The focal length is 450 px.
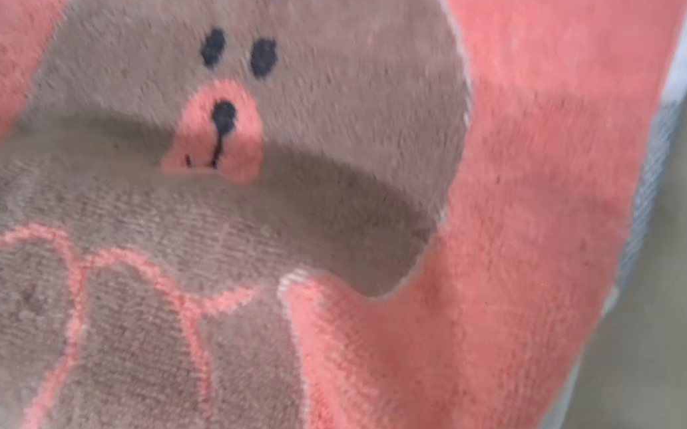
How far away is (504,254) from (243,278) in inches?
2.48

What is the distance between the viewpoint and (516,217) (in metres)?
0.112

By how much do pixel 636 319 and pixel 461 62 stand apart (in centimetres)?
8.2

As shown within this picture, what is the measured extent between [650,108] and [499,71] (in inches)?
1.56

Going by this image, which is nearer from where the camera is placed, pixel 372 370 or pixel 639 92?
pixel 372 370

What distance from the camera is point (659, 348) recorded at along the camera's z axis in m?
0.107

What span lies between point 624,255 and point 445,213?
0.048 m

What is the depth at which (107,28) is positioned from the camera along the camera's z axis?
173mm

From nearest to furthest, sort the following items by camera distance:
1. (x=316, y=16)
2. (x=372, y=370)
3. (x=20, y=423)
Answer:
(x=372, y=370)
(x=20, y=423)
(x=316, y=16)

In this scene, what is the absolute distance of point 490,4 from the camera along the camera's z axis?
125 millimetres

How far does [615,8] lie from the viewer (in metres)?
0.113

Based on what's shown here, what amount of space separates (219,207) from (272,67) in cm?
5.3

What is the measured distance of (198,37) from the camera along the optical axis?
0.521 feet

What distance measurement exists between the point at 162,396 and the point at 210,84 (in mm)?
93

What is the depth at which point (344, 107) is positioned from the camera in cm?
13.7

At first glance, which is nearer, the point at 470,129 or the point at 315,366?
the point at 315,366

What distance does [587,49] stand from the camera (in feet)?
0.375

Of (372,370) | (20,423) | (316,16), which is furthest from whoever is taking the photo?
(316,16)

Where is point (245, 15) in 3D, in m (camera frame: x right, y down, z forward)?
(-0.029, -0.057, 0.153)

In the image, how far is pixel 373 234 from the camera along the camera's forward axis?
0.408 ft

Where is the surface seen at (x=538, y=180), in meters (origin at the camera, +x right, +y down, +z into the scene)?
(0.051, -0.008, 0.113)

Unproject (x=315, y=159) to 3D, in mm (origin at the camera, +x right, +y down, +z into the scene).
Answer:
(-7, -14, 137)

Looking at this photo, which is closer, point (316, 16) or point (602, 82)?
point (602, 82)
